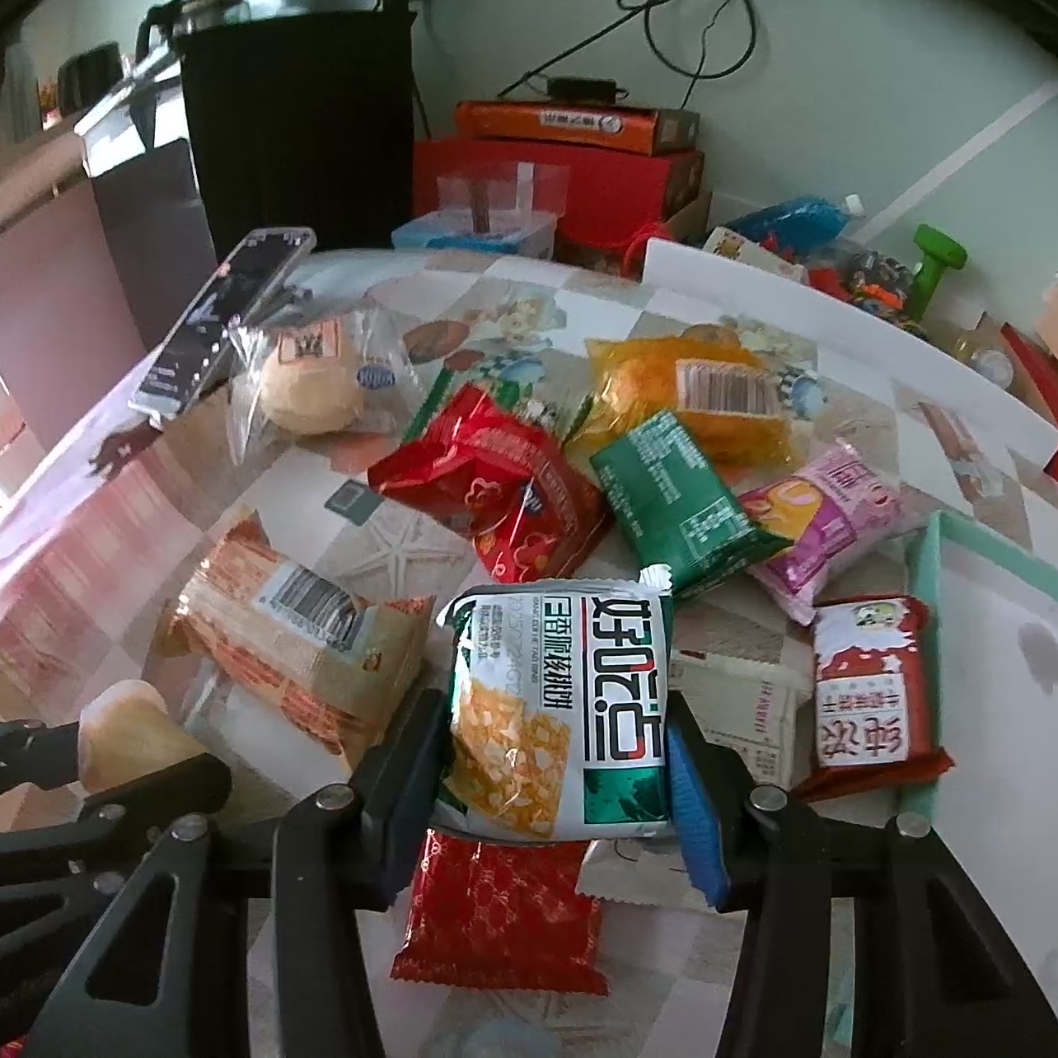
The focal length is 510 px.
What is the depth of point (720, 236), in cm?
39.7
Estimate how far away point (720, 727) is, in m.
0.14
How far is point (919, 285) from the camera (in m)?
0.41
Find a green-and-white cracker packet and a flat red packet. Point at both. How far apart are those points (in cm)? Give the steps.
Green-and-white cracker packet: at (562, 696), depth ~ 10.5 cm
Flat red packet: at (504, 919), depth ~ 11.5 cm
Gap across the image ~ 7.1 cm
Depth gap = 11.5 - 10.5 = 1.0 cm
Distance = sqrt(gap across the image**2 + depth gap**2) = sqrt(7.1**2 + 1.0**2) = 7.2 cm
